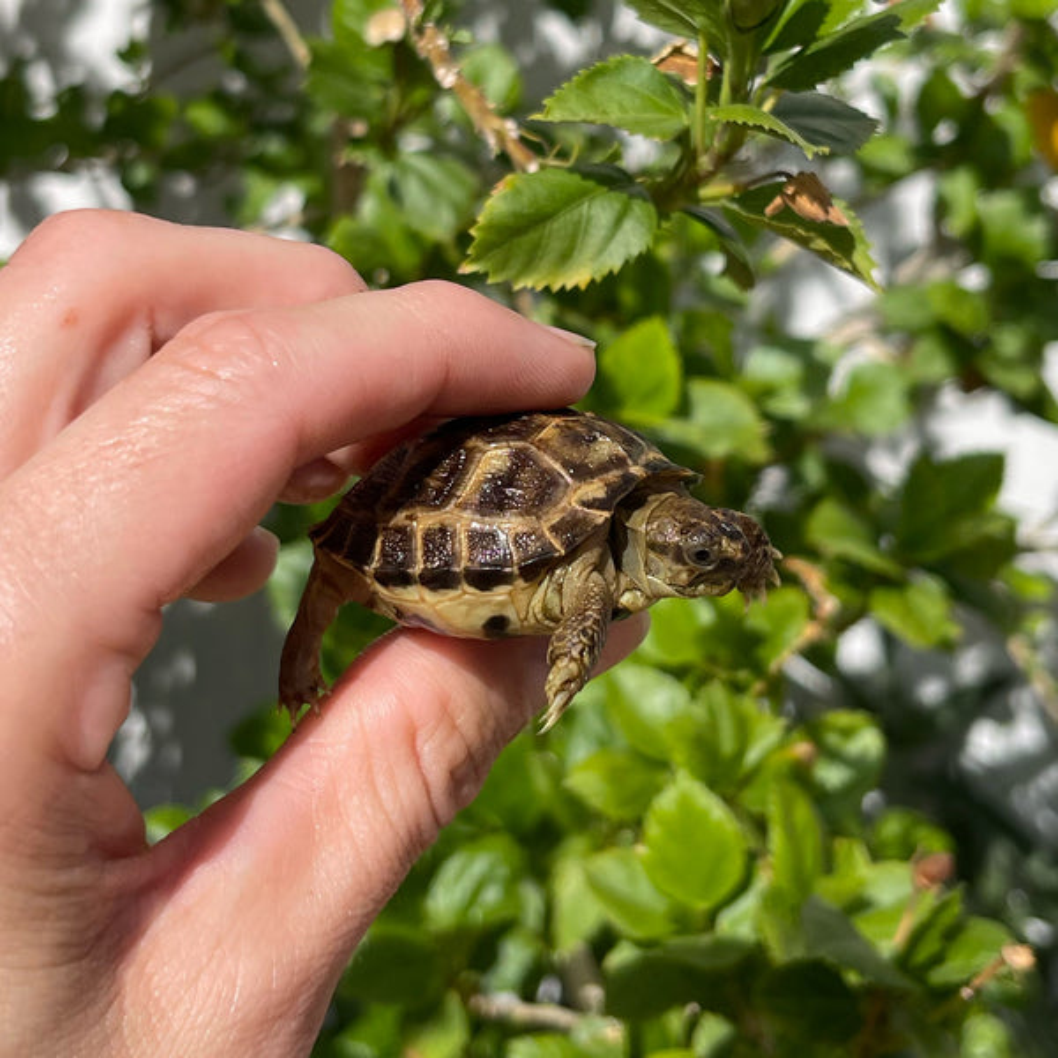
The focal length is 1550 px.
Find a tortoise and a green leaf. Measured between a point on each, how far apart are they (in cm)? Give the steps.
Tortoise: pixel (519, 542), depth ≈ 19.3 cm
Green leaf: pixel (559, 230), depth ≈ 18.9 cm
Gap in the image plane ≈ 3.9 cm
Depth gap = 19.3 - 18.9 = 0.4 cm
Total distance = √(gap in the image plane² + depth gap²) = √(3.9² + 0.4²) = 3.9 cm
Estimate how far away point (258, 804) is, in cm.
19.3
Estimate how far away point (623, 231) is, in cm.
18.9
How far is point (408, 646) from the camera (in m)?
0.208
